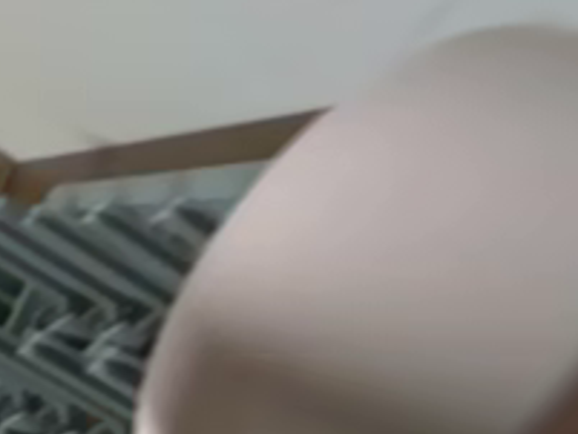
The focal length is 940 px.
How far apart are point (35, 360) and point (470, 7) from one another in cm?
25.2

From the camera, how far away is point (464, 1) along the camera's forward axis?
0.332 m

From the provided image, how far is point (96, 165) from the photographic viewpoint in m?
0.589

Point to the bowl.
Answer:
(501, 280)

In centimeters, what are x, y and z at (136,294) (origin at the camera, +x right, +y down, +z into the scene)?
(-7.1, 3.6, 43.8)

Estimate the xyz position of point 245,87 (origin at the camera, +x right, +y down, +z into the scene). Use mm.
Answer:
(-21, -61, 444)

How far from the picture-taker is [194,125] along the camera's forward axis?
504 millimetres

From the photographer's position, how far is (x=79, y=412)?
422 millimetres

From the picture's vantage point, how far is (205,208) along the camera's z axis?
0.416m

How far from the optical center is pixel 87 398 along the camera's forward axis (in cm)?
41.6

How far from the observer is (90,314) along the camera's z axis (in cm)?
46.9

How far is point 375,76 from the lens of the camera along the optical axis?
15.48 inches
